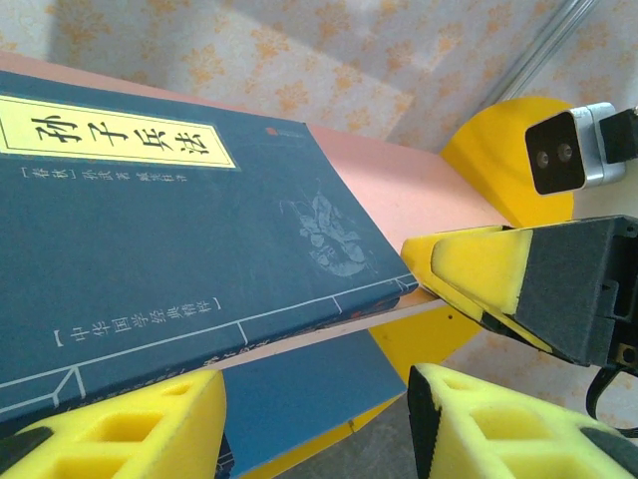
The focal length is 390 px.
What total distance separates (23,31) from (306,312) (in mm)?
457

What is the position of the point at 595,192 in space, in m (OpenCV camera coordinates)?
(0.148, -0.025, 0.204)

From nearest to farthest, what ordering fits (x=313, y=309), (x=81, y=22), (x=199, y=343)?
(x=199, y=343)
(x=313, y=309)
(x=81, y=22)

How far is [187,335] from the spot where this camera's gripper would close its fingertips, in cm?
5.3

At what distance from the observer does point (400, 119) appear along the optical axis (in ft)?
2.395

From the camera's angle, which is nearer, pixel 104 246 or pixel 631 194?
pixel 104 246

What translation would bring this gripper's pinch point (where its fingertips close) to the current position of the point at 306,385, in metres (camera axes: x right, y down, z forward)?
(-0.010, 0.142, 0.384)

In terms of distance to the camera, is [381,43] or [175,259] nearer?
[175,259]

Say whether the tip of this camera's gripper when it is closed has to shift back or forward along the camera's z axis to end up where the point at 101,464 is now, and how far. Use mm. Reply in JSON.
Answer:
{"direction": "back", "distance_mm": 34}

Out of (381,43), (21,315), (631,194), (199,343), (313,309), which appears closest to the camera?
(21,315)

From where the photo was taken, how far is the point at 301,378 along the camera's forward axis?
1.578 ft

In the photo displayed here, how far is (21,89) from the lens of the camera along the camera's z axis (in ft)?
0.486

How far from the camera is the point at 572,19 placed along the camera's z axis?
67.7 centimetres

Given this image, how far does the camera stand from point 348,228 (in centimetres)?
21.0

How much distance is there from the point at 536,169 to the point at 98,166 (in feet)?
0.727

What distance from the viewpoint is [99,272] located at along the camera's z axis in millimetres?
122

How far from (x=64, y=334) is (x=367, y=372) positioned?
1.603 feet

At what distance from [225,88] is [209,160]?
1.327ft

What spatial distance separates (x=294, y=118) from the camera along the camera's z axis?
0.629 m

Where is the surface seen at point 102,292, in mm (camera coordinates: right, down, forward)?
(-64, 16, 118)

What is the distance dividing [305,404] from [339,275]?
326mm

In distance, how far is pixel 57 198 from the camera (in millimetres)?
130

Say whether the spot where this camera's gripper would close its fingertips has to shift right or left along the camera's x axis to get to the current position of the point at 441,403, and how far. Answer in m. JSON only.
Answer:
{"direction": "right", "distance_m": 0.022}

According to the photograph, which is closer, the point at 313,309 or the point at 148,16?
the point at 313,309

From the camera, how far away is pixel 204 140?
0.628ft

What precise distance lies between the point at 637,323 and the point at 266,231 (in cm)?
15.9

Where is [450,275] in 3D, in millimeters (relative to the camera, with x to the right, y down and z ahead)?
(59, 15, 169)
